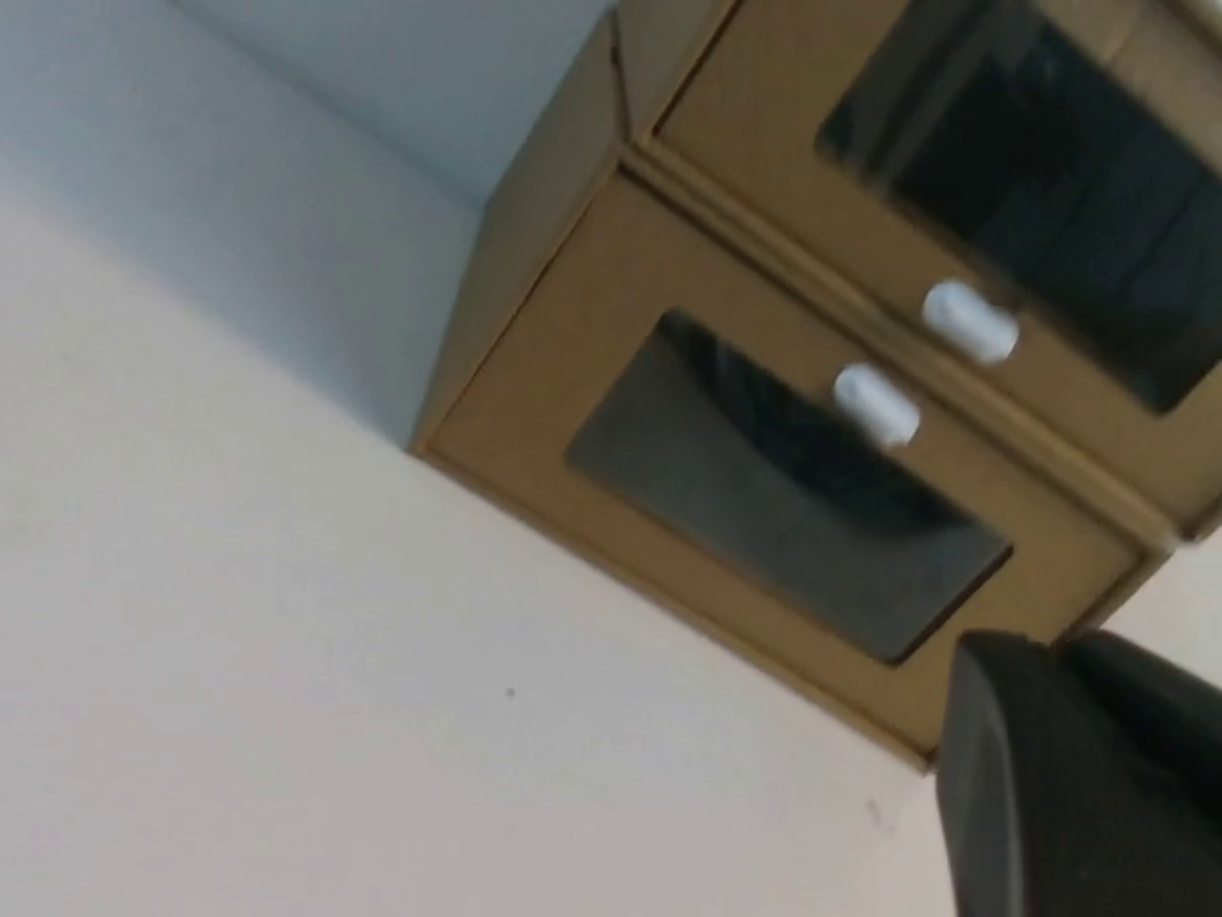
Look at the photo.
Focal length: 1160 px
- For a two-finger grasp, how wide is the handle at (867, 396)?
(A) 6.8 in (B) 0.7 in (C) 3.2 in (D) 1.5 in
- (B)
- Length of the handle at (867, 396)?
(A) 1.4 in (B) 0.6 in
- (A)
- What's the length of the vector from the handle at (867, 396) to the box at (833, 123)?
(A) 3.6 in (B) 7.7 in
- (A)
